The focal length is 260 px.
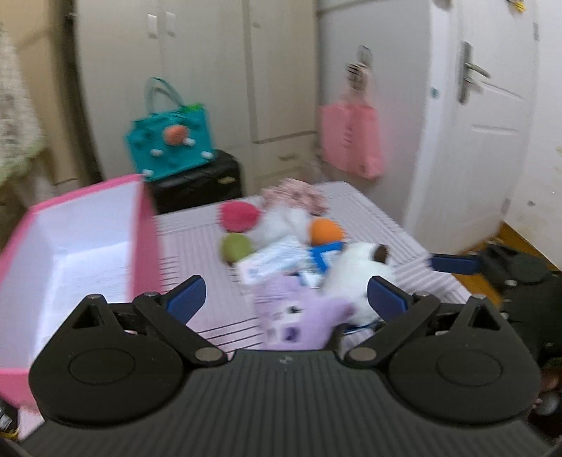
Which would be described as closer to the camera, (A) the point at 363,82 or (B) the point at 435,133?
(B) the point at 435,133

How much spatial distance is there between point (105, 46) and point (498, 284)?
1198mm

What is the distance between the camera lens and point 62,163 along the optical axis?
85.6 centimetres

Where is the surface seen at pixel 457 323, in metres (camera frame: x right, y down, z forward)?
(0.054, 0.033, 0.063)

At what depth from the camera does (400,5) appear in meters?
0.579

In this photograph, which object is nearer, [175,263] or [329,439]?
[329,439]

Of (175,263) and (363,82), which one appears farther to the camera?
(363,82)

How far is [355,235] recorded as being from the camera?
1.279 feet

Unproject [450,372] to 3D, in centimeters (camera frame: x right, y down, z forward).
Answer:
(3.9, 3.6, 4.4)

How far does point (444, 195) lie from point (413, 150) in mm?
284

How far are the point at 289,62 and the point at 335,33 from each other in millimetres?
258

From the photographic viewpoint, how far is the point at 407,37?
62.4 centimetres

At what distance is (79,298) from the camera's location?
270mm

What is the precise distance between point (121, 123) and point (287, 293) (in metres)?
0.983

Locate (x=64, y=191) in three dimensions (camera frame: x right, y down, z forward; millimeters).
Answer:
(-1041, -123, 915)

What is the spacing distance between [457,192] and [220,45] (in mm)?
1146

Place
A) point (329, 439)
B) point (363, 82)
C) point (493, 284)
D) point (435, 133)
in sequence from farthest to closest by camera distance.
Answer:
point (363, 82), point (435, 133), point (493, 284), point (329, 439)

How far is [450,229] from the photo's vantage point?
1045 millimetres

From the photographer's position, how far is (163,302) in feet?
0.318

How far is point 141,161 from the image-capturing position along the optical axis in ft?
2.624

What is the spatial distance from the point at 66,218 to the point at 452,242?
4.731 feet

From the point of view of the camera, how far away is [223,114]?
1.043 m

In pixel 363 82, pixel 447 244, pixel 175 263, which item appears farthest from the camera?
pixel 447 244
